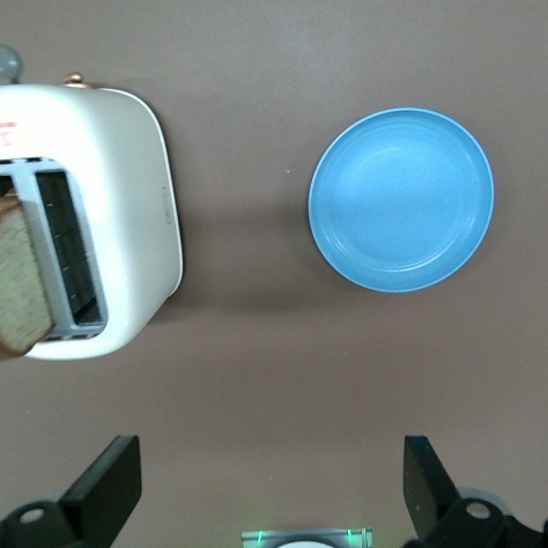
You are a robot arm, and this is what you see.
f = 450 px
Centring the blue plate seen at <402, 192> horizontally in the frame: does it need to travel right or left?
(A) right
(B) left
(B) left

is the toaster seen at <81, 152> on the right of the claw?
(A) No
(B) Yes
(A) No

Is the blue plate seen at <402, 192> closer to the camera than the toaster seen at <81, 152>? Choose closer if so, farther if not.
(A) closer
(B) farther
(B) farther

